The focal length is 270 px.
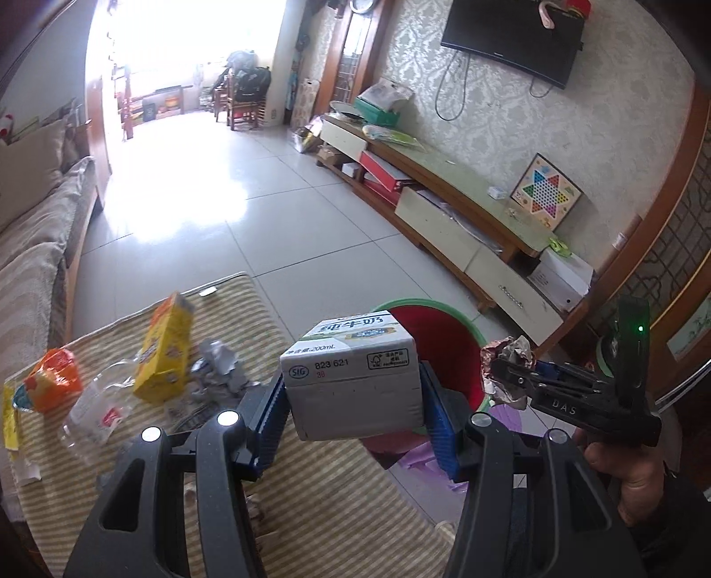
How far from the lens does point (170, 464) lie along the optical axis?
55mm

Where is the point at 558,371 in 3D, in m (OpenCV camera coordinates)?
(0.205, 0.072, 0.214)

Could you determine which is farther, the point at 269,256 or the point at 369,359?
the point at 269,256

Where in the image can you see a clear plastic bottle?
(100, 409)

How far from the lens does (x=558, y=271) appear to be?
34.03 inches

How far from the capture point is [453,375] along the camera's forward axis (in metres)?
0.504

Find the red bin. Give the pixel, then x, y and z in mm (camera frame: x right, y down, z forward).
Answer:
(449,351), at (182, 102, 507)

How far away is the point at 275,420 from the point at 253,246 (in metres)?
1.157

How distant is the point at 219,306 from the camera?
0.356 meters

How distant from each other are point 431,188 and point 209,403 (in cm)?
120.9

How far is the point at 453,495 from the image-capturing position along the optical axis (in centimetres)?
61.8

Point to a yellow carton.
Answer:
(167, 351)

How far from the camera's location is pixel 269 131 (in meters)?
2.296

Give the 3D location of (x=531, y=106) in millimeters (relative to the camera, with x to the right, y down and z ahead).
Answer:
(863, -953, 880)

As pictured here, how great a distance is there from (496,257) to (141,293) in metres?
1.434

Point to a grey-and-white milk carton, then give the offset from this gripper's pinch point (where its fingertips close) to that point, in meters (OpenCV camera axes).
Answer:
[351, 378], offset (-0.001, -0.008, -0.038)

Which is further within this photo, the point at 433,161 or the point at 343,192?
the point at 343,192

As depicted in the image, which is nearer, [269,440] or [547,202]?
[269,440]

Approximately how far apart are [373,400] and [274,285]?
967 millimetres

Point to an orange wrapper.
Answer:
(53, 385)

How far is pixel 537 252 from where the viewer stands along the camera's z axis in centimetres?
86.6

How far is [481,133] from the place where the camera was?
1.179m
